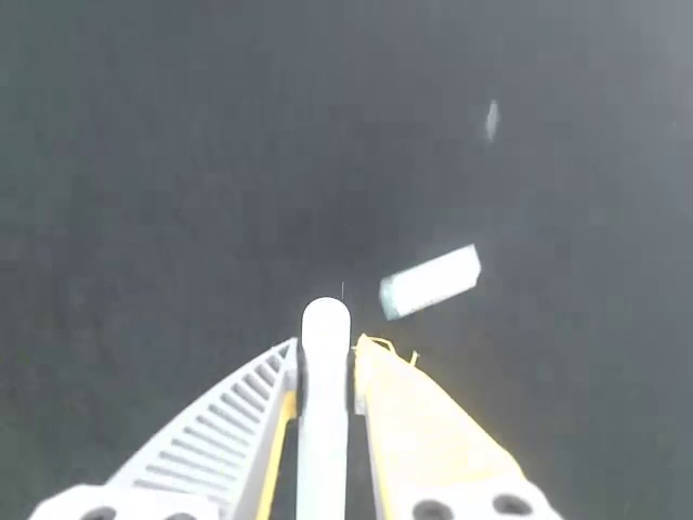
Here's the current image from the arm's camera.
farther target (pixel (437,31), pixel (21,255)) = Pixel (437,31).
pixel (180,129) depth (from camera) = 25.1 cm.
camera-to-pixel (639,354) distance = 36.2 cm.
pixel (114,455) depth from viewpoint = 21.8 cm.
